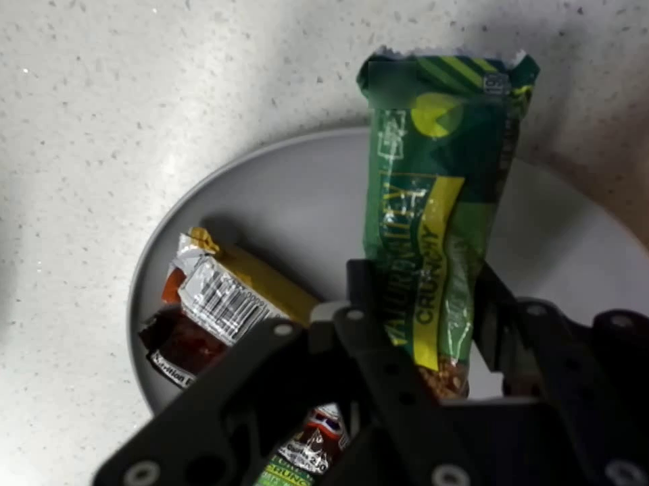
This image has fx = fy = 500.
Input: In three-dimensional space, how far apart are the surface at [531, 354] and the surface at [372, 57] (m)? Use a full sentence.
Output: The 3D distance between the surface at [531, 354] and the surface at [372, 57] comes to 0.089 m.
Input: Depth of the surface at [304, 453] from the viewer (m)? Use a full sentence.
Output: The camera sees the surface at [304, 453] at a depth of 0.248 m.
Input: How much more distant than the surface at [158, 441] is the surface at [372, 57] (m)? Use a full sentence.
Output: Subtracting the depth of the surface at [158, 441] from that of the surface at [372, 57] gives 0.053 m.
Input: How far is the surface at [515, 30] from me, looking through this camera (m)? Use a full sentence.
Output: From where the picture was taken, the surface at [515, 30] is about 0.177 m away.
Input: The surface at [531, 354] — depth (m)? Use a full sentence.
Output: The surface at [531, 354] is at a depth of 0.104 m.
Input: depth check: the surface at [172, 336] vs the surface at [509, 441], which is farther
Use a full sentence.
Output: Of the two, the surface at [172, 336] and the surface at [509, 441], the farther is the surface at [172, 336].
